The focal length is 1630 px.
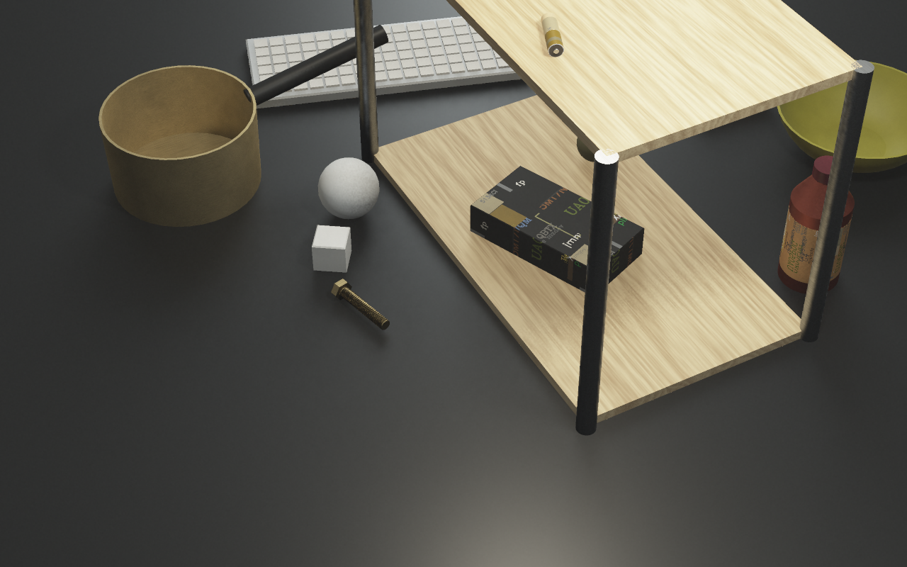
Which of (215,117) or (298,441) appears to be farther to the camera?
(215,117)

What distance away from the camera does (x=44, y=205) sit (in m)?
1.806

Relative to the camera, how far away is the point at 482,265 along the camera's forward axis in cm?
171.6

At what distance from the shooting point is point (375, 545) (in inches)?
57.52

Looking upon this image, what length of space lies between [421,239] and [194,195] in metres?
0.248

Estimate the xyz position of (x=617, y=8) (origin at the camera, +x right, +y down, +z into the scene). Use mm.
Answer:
(150, -252, 1496)

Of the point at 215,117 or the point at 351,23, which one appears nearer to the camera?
the point at 215,117

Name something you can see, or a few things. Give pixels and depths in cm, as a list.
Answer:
- box (549, 227): 170.3 cm
- battery (552, 35): 144.0 cm

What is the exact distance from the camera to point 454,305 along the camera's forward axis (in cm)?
168.8

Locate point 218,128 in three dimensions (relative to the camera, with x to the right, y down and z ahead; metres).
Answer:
(-0.271, -0.179, 1.885)

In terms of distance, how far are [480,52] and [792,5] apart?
421 mm

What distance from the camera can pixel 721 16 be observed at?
1.485 m

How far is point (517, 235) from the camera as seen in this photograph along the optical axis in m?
1.706

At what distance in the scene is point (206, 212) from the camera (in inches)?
69.82

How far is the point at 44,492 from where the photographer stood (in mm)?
1507

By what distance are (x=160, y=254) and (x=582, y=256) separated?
0.452 metres

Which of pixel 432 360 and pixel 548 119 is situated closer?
pixel 432 360

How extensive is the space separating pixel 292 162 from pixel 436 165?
16.6cm
